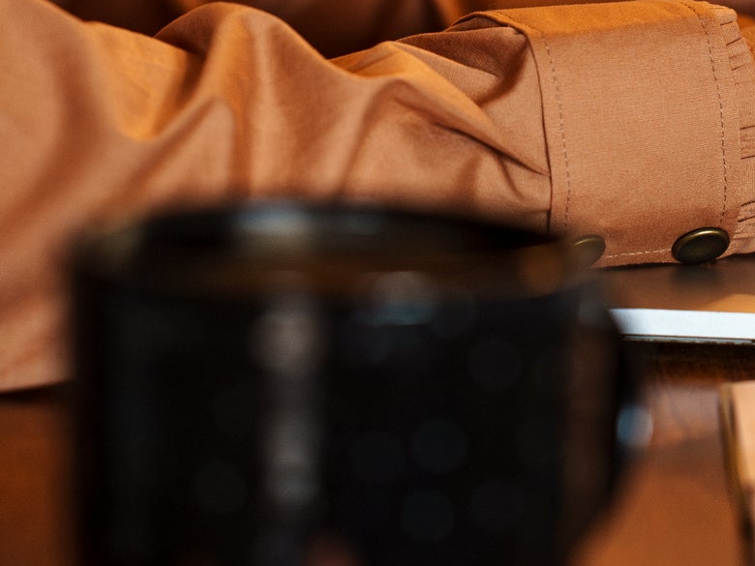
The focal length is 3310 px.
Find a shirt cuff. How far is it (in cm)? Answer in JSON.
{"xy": [646, 122], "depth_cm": 84.2}
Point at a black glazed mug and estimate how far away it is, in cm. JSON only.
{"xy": [331, 516], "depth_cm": 57.4}
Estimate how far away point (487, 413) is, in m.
0.577
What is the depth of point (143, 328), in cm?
57.2
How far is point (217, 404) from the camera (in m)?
0.571
